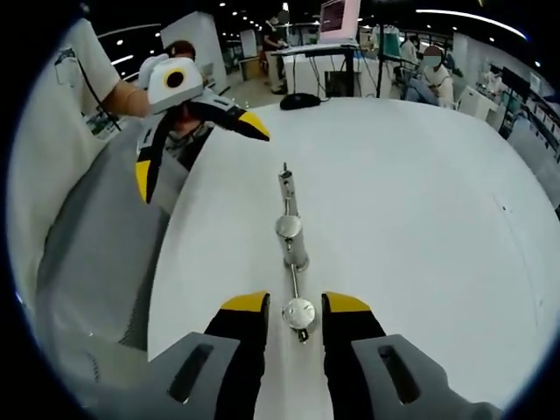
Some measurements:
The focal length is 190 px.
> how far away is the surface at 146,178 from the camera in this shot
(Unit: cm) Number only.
14.6
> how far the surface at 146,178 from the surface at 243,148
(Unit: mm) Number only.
214
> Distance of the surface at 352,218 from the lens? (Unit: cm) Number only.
20.5
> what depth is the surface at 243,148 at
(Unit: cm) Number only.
33.3
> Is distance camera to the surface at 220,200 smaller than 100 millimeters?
no
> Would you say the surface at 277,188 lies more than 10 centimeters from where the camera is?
yes
